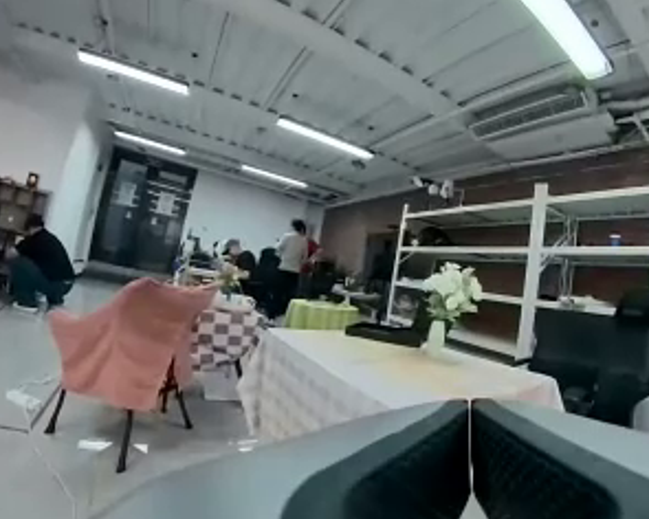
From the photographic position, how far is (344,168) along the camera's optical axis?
5.725 meters

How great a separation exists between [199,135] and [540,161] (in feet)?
17.096

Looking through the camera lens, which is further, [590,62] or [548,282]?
[548,282]

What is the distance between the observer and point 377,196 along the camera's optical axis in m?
5.690

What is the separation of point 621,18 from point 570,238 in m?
1.928

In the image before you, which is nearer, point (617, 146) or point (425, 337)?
point (425, 337)

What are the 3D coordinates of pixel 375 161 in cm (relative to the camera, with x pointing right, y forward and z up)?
(73.5, 515.4, 154.5)

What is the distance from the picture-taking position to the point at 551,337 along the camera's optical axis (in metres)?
1.695

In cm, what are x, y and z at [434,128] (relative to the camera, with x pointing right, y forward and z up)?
(121.3, 362.3, 156.9)

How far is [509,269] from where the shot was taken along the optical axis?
3.105 meters

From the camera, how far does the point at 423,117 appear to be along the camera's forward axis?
347.9 centimetres

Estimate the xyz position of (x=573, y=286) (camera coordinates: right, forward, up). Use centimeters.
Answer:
(213.0, 234.9, -28.1)

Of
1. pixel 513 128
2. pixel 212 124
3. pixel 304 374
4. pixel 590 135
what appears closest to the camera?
pixel 304 374

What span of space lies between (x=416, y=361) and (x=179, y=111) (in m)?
5.276

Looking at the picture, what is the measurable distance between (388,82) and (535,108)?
4.376 ft

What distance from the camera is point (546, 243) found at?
2.652m

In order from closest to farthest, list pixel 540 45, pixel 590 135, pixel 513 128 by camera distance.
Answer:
pixel 540 45
pixel 590 135
pixel 513 128

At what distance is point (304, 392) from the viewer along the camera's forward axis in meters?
0.924

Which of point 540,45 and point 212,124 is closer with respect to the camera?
point 540,45

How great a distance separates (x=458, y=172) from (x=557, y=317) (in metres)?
2.904

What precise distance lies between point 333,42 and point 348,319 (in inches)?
90.48

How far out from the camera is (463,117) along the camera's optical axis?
3025 mm

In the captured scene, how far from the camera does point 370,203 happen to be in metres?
5.898
